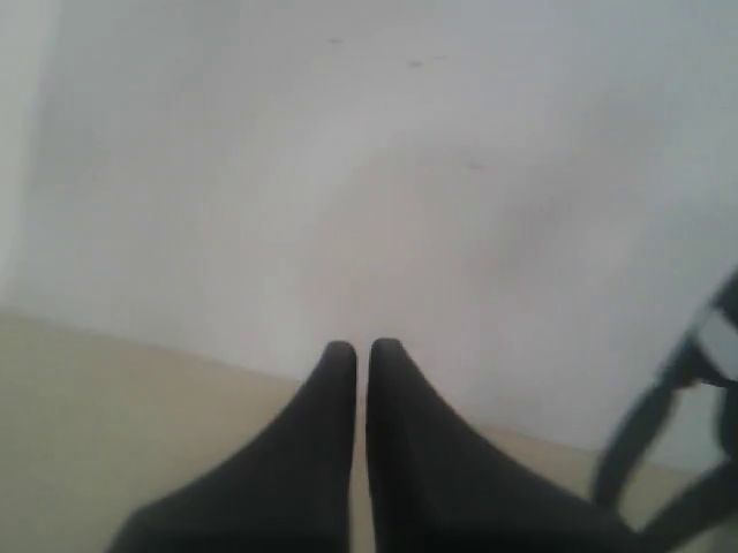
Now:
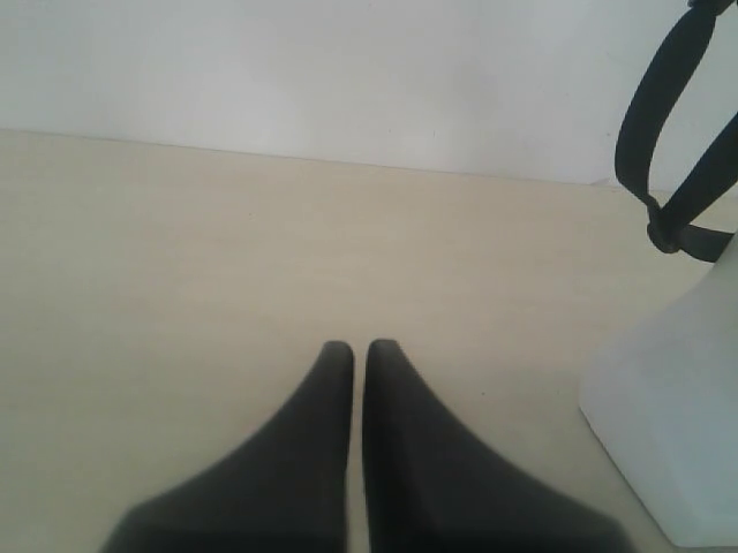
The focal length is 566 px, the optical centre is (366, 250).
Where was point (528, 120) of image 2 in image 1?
[531, 388]
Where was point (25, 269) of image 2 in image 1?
[60, 484]
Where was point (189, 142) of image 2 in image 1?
[225, 361]
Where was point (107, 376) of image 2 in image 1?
out of view
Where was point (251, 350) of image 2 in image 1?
out of view
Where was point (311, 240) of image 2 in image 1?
hidden
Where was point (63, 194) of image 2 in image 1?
[106, 404]
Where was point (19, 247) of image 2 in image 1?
[58, 459]
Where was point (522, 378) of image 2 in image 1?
out of view
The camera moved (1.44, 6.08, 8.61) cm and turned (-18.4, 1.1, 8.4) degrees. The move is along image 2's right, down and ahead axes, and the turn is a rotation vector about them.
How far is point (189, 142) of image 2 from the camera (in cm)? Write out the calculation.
Same point in image 1: (225, 361)
Lens distortion: small
With the camera's turn undone = (225, 361) rotated by (18.4, -1.1, -8.4) degrees = (220, 198)
Shift in y = 198 - 142 = 56 px
Pixels from centre = 198 - 250 = -52 px
Depth = (focal length * move down - pixels from centre * move ahead) / shift = (566 * 6.08 - (-52) * 8.61) / 56 = (3441.28 - (-447.72)) / 56 = 3889 / 56 = 69.4 cm
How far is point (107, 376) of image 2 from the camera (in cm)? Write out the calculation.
Same point in image 1: out of view, so can't triangulate
Depth by eye: about 37.4 cm
